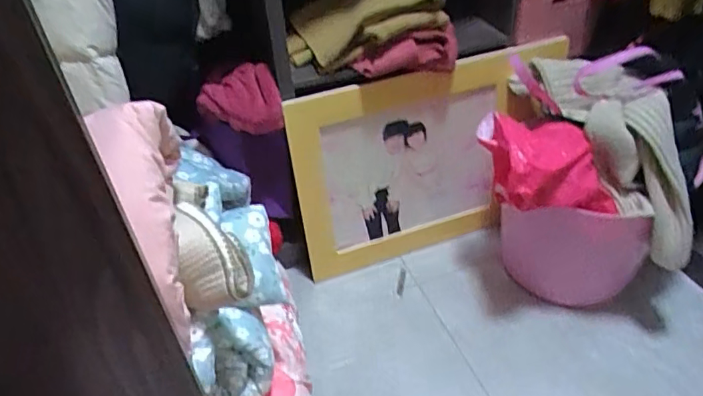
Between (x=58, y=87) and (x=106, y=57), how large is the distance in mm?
509

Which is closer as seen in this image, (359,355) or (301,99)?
(301,99)

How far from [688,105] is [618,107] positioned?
0.13 meters

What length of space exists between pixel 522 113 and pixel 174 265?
1.04 meters

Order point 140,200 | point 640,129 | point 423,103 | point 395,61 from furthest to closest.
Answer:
point 423,103 → point 395,61 → point 640,129 → point 140,200

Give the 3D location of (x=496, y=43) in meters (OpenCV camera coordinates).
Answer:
(0.359, -0.383, 1.297)

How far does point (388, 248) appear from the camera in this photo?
1.49 meters

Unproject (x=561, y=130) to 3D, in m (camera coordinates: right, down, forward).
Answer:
(0.478, -0.154, 1.192)

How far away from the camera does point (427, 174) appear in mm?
1430

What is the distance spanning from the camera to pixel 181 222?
67.2 cm

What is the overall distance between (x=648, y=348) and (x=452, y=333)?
0.47m

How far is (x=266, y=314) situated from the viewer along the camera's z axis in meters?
1.00

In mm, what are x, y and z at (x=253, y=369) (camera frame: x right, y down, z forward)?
(-145, 256, 781)

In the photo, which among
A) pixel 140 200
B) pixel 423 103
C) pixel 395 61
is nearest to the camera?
pixel 140 200

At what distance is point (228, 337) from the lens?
0.75 m

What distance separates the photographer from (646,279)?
1.39 metres

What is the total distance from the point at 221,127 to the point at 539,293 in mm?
974

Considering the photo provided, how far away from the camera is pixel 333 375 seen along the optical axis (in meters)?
1.29

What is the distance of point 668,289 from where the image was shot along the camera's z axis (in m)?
1.38

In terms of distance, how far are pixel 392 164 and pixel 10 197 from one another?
104.5 cm

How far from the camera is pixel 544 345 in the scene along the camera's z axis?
1290 millimetres

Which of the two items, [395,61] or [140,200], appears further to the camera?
[395,61]
